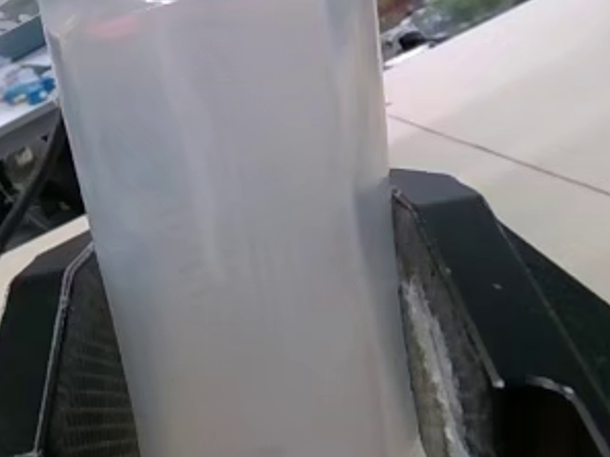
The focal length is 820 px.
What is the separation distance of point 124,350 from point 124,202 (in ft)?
0.053

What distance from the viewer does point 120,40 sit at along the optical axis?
0.074 m

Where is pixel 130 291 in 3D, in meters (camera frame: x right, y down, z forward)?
(-0.018, 0.006, 0.081)

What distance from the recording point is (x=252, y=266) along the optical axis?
8.1 cm

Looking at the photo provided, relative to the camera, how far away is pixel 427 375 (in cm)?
8.0

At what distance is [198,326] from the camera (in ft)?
0.268

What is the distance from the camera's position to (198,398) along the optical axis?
0.275ft

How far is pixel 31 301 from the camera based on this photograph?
75 mm

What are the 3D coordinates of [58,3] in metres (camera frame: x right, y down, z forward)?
(-0.023, -0.021, 0.074)

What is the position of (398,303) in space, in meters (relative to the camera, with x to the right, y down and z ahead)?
(0.009, 0.008, 0.088)

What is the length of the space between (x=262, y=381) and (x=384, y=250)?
0.019 m

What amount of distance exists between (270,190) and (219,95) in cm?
1.0

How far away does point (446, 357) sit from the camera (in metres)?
0.073

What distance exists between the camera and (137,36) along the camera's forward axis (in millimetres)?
74

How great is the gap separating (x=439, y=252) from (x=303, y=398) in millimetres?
21

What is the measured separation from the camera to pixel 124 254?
0.262 ft

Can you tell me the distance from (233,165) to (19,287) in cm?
2.4
